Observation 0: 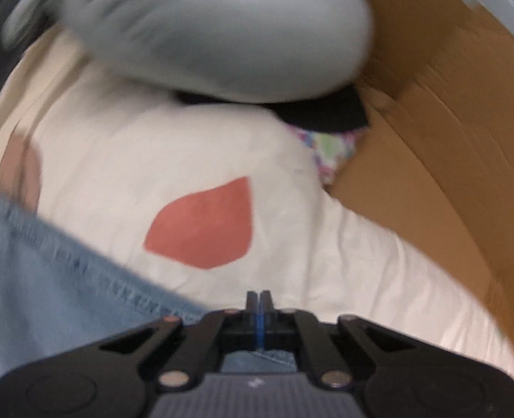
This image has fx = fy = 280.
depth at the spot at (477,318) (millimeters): 185
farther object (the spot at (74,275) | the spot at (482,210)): spot at (482,210)
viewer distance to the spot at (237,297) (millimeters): 141
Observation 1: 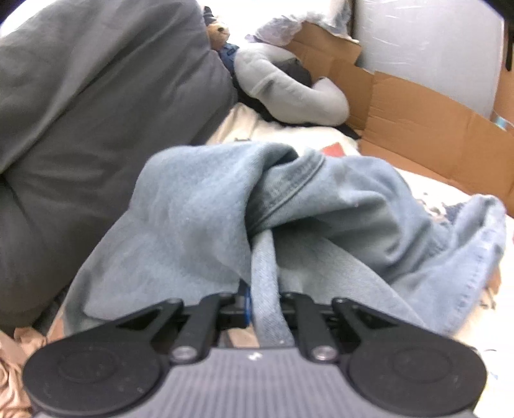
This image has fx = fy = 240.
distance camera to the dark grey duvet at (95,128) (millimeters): 270
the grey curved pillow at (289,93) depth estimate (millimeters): 412
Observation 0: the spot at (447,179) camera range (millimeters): 271
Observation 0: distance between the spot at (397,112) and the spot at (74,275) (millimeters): 335
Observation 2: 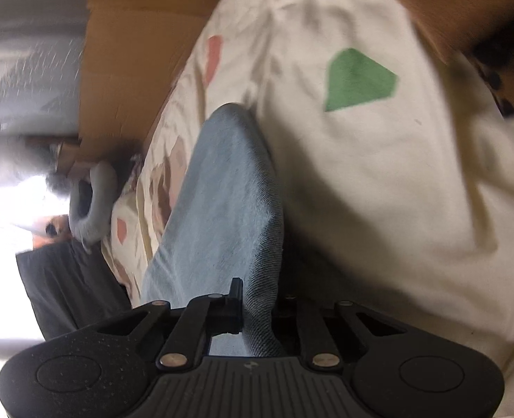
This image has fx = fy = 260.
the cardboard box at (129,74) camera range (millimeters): 465
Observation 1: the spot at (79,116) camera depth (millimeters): 243
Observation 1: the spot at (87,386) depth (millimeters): 36
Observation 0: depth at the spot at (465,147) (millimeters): 246
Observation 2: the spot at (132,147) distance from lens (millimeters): 773
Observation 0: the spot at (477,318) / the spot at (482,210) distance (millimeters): 139
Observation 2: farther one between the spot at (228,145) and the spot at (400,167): spot at (228,145)
